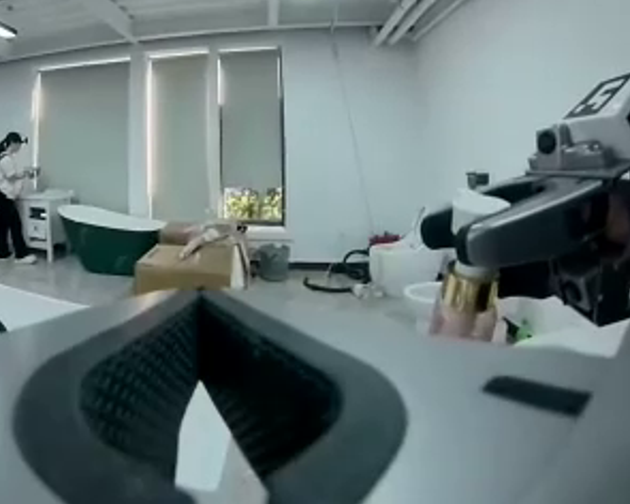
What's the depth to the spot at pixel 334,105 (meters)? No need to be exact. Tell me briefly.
I'd estimate 3.4 m.
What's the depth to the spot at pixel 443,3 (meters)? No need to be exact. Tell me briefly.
I'd estimate 2.5 m.
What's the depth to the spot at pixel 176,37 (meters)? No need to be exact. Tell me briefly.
I'd estimate 3.0 m.
